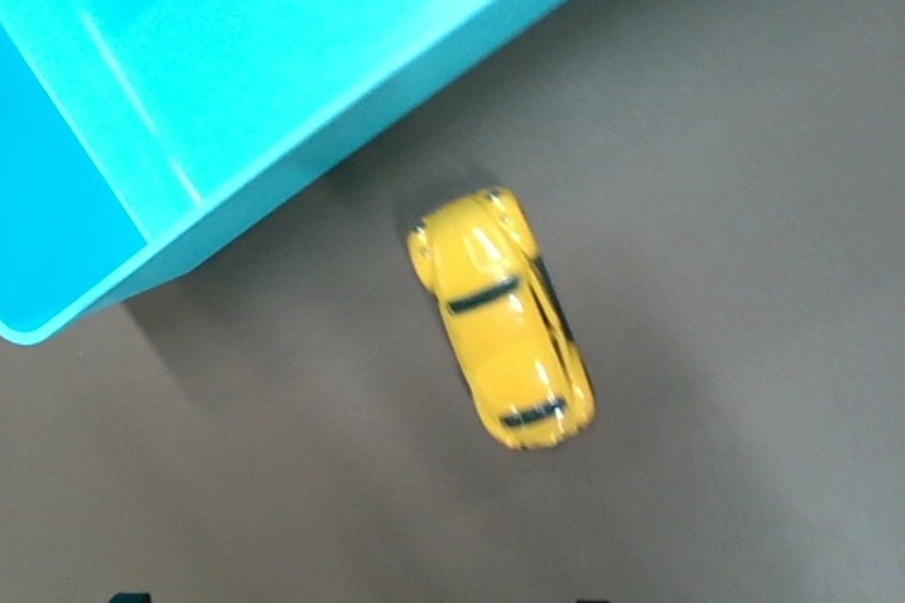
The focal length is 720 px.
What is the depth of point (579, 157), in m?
0.280
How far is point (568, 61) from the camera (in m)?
0.272
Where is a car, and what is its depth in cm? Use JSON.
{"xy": [474, 255], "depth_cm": 26.8}
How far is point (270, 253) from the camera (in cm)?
31.2
